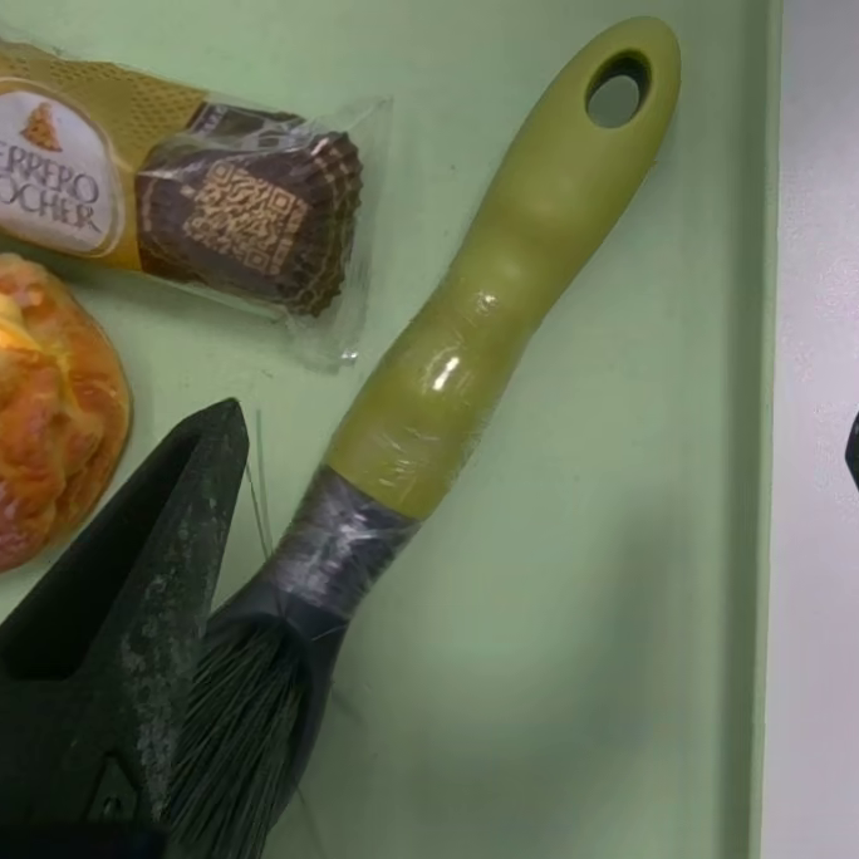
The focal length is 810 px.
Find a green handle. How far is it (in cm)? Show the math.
Pixel: (573, 171)
Edges: (468, 230), (564, 288)
Size in the image = sqrt((564 - 468)^2 + (288 - 230)^2) = 112 px
Actual size: about 2.3 cm
Distance from the camera = focal length * actual size / size in the image = 810 * 2.3 / 112 = 16.6 cm
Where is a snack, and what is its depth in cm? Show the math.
Pixel: (187, 186)
Edges: (54, 249), (114, 65)
Size in the image = sqrt((114 - 54)^2 + (249 - 65)^2) = 194 px
Actual size: about 3.9 cm
Distance from the camera = focal length * actual size / size in the image = 810 * 3.9 / 194 = 16.3 cm
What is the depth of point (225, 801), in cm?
14.0
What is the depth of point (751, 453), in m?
0.19
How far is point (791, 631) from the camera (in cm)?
20.0
